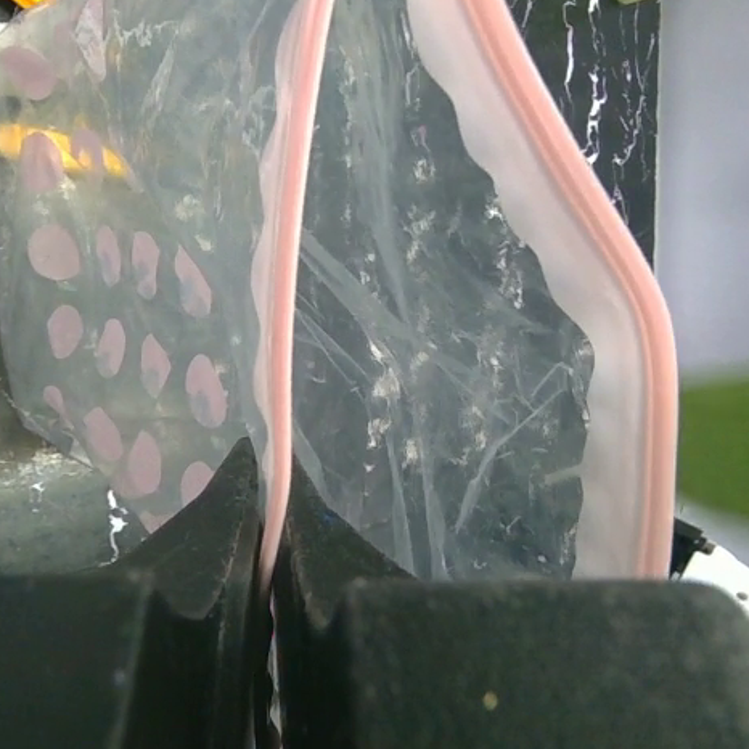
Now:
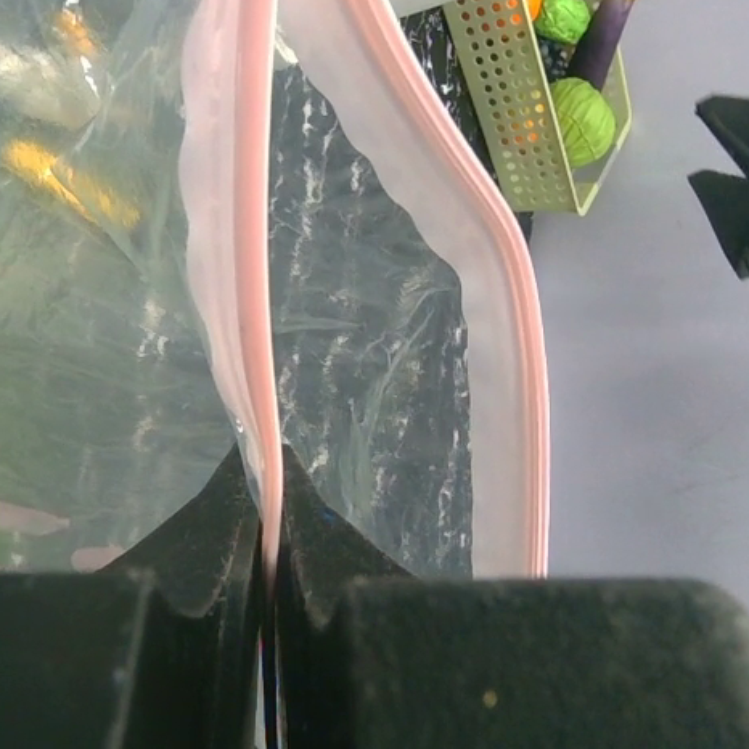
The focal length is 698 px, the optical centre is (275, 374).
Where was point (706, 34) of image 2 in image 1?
out of view
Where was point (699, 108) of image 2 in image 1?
out of view
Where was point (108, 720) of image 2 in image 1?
on the gripper
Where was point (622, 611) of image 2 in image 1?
on the gripper
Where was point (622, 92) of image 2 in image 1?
out of view
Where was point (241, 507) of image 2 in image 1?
on the gripper
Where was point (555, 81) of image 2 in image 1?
out of view
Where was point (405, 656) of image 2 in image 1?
on the gripper
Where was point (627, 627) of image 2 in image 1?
on the gripper
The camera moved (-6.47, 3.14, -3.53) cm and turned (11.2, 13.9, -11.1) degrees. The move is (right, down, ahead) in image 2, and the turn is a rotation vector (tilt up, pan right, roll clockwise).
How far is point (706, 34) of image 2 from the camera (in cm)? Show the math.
Same point in image 1: out of view, so can't triangulate
Depth by eye ≈ 79.8 cm
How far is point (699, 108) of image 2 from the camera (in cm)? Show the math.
Same point in image 1: out of view, so can't triangulate
Depth by eye ≈ 43.0 cm
